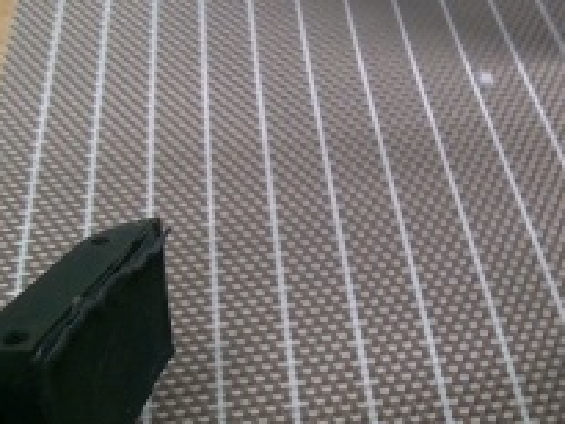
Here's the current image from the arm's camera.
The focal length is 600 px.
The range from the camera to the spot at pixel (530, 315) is 11 centimeters.
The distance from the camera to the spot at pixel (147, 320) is 8 centimeters.
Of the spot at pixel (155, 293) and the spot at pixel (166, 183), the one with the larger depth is the spot at pixel (166, 183).
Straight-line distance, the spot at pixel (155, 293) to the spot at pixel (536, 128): 9 centimeters.
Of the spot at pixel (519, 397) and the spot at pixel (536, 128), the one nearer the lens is the spot at pixel (519, 397).
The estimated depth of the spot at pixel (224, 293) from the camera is 12 centimeters.
